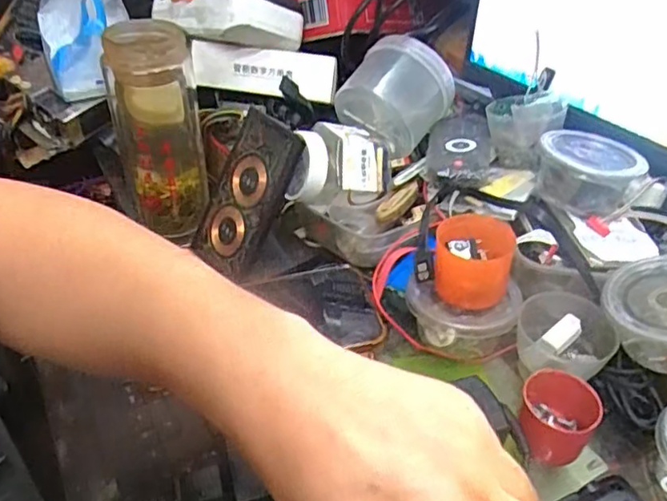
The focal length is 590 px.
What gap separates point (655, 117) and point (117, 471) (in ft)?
2.37

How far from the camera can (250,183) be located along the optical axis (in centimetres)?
45.4

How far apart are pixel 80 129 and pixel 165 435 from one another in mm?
334

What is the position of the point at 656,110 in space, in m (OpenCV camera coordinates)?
(0.402, -0.174, 0.738)

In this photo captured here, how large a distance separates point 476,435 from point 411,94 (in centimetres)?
33.8

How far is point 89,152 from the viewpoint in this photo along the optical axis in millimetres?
636

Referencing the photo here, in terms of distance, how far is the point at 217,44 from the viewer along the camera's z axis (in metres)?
0.52

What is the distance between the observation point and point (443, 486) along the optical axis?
0.22 metres

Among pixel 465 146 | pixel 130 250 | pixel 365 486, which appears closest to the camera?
pixel 365 486

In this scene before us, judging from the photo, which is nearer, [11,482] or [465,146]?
[465,146]

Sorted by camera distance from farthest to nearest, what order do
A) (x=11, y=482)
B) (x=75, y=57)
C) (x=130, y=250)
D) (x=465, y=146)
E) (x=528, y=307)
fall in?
(x=11, y=482), (x=75, y=57), (x=465, y=146), (x=528, y=307), (x=130, y=250)

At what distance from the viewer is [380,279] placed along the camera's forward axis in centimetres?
42.6

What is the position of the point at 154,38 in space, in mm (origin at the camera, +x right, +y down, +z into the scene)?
(-127, -150, 421)

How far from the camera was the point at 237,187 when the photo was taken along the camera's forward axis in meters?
0.46

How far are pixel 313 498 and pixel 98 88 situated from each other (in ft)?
1.60

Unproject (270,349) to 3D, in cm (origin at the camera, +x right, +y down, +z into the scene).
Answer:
(-2.7, 4.3, 25.7)

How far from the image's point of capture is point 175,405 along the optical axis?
1.659 feet

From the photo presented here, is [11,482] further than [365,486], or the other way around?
[11,482]

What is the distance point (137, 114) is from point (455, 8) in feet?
1.02

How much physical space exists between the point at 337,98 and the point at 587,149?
0.21 metres

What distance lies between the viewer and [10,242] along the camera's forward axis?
0.32 metres

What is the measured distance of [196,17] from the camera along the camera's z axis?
527 mm

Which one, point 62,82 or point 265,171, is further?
point 62,82
